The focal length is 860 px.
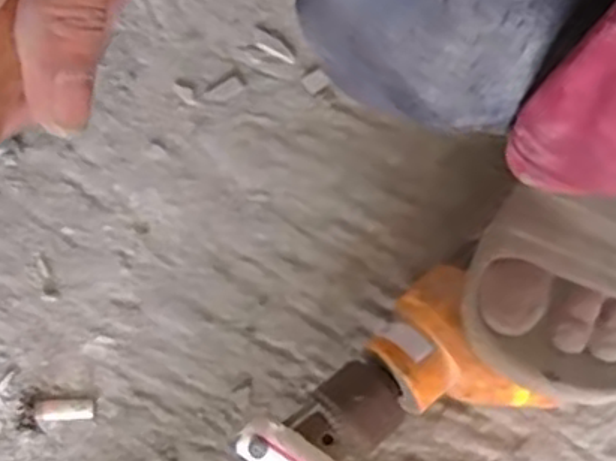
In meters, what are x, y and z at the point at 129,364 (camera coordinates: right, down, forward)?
(-0.101, 0.075, 0.478)

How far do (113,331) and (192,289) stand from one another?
0.05 meters

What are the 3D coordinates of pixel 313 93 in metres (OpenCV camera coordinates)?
(0.002, -0.085, 0.535)

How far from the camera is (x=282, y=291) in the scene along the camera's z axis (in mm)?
499

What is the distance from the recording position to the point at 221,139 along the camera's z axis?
519 mm

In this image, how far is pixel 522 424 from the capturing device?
1.626ft

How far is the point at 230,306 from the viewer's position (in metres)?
0.49

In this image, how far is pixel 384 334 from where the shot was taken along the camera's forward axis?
1.489ft

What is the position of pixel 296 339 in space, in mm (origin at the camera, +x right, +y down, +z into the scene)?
(-8, 61, 494)

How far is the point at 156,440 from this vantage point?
46.9 cm

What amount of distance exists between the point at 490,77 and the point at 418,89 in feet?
0.08

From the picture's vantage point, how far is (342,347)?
1.622 feet

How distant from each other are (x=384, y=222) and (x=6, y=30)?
342mm

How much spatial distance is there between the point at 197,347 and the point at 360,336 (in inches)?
3.67

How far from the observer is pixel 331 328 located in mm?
498

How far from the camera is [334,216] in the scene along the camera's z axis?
0.52 m
